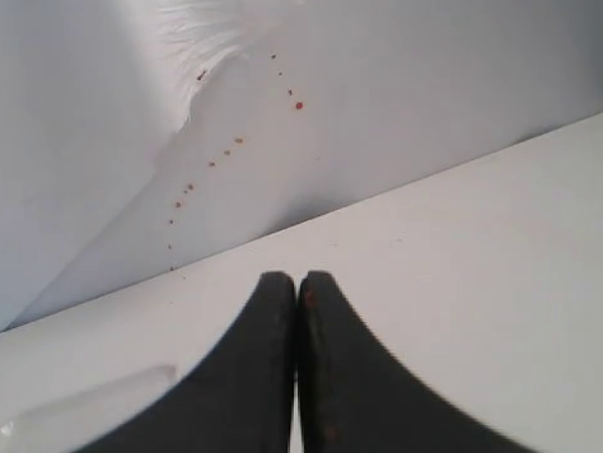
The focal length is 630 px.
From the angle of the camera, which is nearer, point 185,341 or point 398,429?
point 398,429

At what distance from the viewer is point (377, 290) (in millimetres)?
554

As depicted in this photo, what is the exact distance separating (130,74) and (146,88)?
2.8 cm

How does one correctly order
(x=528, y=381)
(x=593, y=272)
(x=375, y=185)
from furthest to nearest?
(x=375, y=185)
(x=593, y=272)
(x=528, y=381)

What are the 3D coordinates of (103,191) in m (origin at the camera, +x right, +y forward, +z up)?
(-0.229, 0.721, 0.041)

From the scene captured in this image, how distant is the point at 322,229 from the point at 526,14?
31.2 cm

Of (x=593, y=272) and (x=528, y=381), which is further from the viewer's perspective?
(x=593, y=272)

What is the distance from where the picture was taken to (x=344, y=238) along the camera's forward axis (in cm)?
66.7

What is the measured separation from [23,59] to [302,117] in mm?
301

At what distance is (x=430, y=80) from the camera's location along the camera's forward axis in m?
0.677

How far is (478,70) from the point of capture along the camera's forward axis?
0.671 m

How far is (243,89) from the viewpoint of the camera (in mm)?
679

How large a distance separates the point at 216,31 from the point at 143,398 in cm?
36.0

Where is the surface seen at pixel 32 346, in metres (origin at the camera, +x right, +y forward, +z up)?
(-0.309, 0.733, -0.137)

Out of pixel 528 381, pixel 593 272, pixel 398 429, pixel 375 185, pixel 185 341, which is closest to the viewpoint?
pixel 398 429

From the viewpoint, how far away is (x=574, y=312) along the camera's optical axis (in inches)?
17.26

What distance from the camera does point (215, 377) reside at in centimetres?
8.0

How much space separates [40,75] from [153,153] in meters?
0.142

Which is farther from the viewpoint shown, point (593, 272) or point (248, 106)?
point (248, 106)

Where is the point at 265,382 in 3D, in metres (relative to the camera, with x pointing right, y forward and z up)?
(-0.004, 0.079, -0.019)

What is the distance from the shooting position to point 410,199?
688 millimetres

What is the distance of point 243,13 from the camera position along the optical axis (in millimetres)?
628

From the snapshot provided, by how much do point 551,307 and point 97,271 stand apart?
53.7 centimetres
